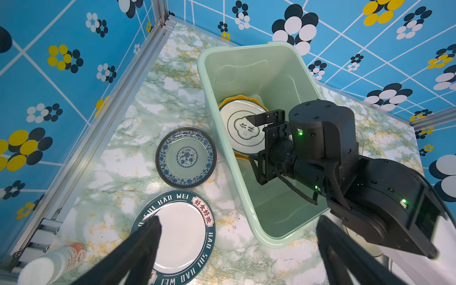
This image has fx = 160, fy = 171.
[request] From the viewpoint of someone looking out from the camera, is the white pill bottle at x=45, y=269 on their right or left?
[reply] left
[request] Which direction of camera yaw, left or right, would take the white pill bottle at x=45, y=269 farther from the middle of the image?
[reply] right
